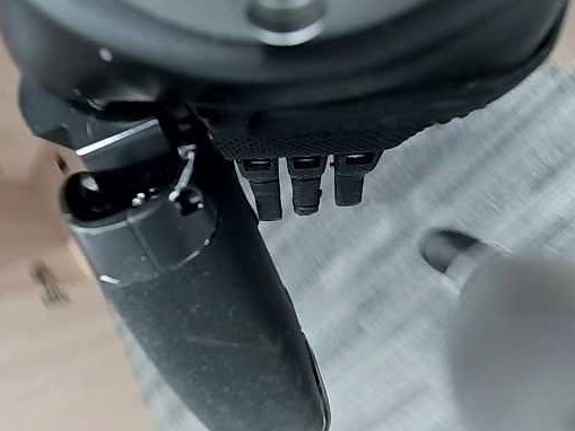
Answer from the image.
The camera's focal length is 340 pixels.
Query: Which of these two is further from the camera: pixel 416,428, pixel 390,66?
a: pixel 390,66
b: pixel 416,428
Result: b
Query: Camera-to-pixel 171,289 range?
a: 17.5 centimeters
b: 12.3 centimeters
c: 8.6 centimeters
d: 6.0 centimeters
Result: d
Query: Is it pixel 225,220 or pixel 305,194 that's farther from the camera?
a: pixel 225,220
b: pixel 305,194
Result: b
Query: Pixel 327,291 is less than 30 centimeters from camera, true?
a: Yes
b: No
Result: b
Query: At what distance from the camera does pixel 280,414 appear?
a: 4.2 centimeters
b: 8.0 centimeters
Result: b
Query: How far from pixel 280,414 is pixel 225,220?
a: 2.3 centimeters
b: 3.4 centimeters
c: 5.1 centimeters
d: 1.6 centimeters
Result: c
